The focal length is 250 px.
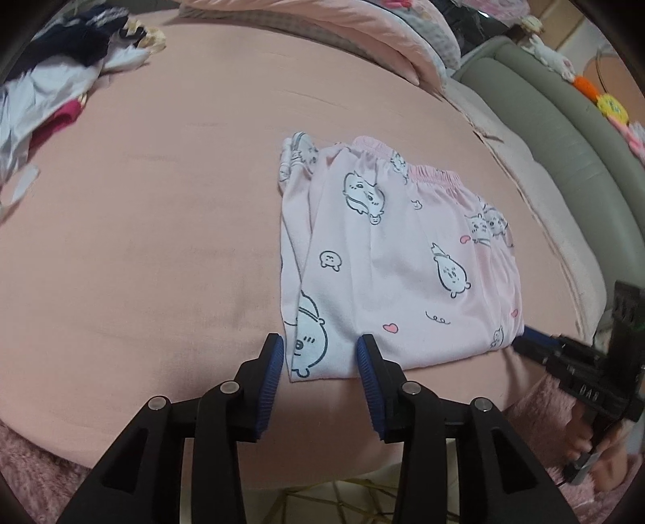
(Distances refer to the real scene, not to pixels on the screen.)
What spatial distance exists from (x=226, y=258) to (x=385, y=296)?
4.03 inches

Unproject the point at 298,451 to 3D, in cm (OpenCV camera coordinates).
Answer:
(-1.3, 10.1, 11.3)

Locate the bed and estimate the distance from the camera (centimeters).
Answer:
(168, 226), 13.7 centimeters

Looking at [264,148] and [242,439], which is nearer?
[242,439]

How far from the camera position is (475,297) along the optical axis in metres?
0.174

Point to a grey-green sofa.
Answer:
[573,134]

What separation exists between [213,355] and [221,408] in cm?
6.0

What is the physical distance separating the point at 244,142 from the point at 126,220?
4.87 inches

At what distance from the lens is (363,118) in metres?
0.294

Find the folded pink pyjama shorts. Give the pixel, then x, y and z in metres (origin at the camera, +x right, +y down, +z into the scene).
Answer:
(403, 273), at (0.055, 0.001, 0.162)

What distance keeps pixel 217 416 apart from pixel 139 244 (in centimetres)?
12.1

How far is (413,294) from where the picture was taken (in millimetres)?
162

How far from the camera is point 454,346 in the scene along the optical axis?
155mm

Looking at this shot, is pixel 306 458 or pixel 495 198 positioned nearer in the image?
pixel 306 458

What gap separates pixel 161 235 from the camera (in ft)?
0.436

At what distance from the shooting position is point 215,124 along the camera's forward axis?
7.56 inches

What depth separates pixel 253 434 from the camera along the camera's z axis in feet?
0.204

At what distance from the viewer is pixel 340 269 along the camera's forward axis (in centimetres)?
14.4

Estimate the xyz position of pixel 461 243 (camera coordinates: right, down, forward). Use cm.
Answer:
(12.2, -2.6, 19.1)

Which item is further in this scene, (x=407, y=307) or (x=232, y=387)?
(x=407, y=307)
